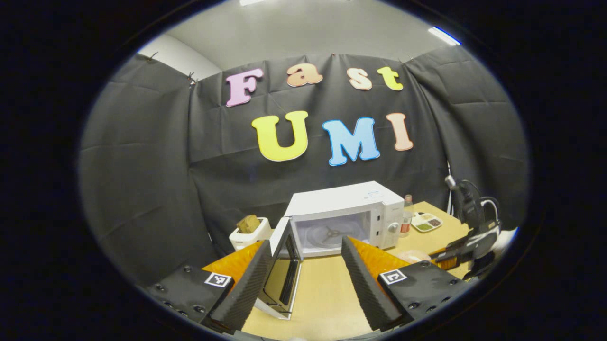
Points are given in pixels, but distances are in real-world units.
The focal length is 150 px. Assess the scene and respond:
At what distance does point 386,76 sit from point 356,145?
81.8 cm

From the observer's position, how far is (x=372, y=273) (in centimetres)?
7.2

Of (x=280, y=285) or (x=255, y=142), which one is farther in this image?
(x=255, y=142)

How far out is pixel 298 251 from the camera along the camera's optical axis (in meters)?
0.547

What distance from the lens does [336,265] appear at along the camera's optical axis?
49.1 cm

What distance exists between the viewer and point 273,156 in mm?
911

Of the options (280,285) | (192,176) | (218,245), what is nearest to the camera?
(280,285)

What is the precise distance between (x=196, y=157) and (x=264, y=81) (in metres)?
0.788

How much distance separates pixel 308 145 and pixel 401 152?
0.677 m

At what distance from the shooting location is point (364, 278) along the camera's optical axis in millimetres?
67

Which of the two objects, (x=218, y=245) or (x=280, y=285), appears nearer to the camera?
(x=280, y=285)

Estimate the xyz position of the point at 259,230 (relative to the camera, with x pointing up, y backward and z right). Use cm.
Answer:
(-28.7, -61.2, -19.3)

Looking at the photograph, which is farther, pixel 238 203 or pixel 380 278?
pixel 238 203

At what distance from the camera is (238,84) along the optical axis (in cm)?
89.1

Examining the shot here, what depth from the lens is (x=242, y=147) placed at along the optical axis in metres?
0.888

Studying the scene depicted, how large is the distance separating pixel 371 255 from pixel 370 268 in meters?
0.020

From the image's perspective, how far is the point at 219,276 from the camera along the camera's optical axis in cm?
6.2

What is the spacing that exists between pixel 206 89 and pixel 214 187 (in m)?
0.896

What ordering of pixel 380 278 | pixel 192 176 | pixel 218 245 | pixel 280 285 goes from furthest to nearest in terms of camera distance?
pixel 218 245 > pixel 192 176 > pixel 280 285 > pixel 380 278

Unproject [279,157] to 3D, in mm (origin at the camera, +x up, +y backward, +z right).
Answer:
(116, -915, -142)

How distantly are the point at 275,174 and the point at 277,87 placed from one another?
2.333 ft

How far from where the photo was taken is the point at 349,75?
899 millimetres

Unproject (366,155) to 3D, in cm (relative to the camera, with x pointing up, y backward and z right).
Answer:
(13.7, -94.4, 42.5)
